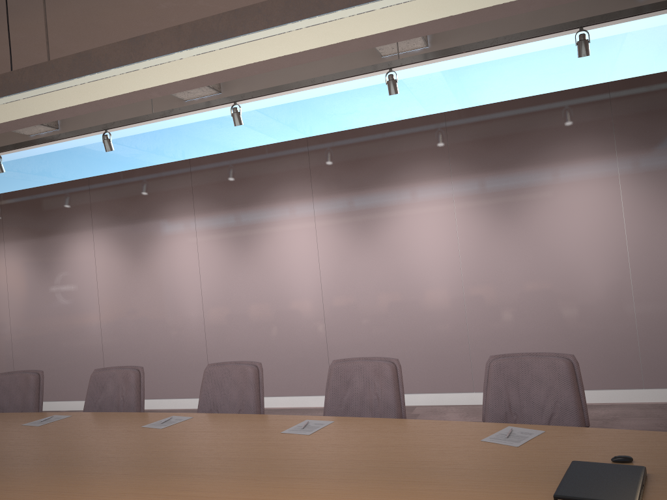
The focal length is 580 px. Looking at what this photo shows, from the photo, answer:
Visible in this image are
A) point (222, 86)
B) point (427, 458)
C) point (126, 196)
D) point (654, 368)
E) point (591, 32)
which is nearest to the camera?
point (427, 458)

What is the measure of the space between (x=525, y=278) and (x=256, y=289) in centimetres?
298

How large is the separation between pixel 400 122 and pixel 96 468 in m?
4.67

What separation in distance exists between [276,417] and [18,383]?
2.60m

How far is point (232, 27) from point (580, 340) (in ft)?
15.4

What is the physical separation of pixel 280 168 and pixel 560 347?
3.55 meters

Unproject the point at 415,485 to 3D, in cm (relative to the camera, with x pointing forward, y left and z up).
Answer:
(197, -28, -80)

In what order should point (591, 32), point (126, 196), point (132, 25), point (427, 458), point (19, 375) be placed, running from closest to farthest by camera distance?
point (427, 458)
point (132, 25)
point (19, 375)
point (591, 32)
point (126, 196)

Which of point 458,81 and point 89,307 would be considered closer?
point 458,81

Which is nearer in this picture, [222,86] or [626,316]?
[626,316]

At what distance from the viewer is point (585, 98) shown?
5.56m

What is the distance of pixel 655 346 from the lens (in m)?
5.36

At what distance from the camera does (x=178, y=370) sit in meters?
7.11

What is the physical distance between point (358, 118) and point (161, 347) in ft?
12.2

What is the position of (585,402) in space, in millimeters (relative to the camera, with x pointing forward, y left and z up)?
(2928, -1276, -774)

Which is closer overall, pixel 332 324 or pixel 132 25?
pixel 132 25

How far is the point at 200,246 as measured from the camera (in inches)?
276

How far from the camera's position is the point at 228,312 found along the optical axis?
6.87 m

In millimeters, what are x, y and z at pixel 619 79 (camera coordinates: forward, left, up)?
(5761, -2849, 1699)

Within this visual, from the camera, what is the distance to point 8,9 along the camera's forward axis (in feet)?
10.3

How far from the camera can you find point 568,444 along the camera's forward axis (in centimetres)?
222

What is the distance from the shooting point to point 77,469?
2524 mm

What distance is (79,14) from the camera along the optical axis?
3.28 meters
